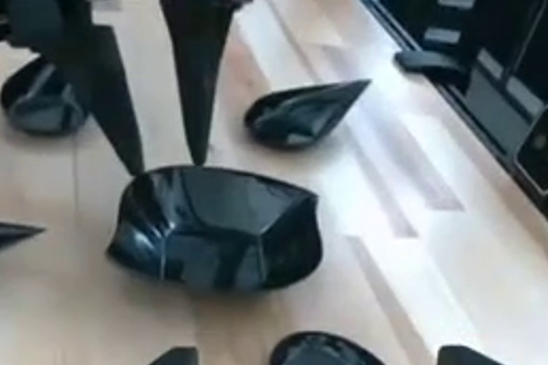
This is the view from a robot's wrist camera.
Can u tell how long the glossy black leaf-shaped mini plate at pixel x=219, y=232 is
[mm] Around 89 millimetres.
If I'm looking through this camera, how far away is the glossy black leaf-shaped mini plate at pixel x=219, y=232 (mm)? Around 286 millimetres.
